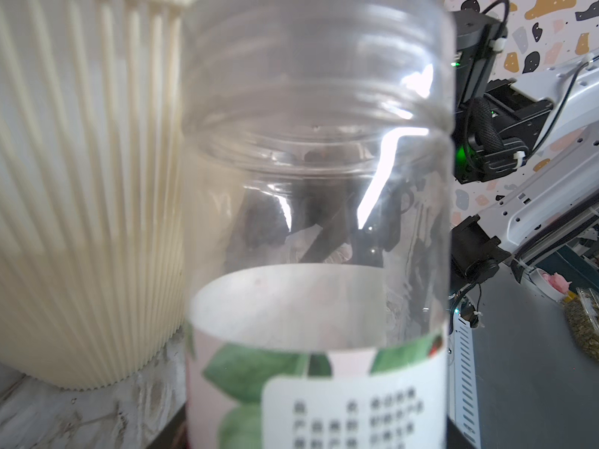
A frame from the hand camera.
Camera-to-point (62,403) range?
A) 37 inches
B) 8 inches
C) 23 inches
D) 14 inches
B

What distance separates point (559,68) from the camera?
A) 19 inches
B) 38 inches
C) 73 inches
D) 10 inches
D

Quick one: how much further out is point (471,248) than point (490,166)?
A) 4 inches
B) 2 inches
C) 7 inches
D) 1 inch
C

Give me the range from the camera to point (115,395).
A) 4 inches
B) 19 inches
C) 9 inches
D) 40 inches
C

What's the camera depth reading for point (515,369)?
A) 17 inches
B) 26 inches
A

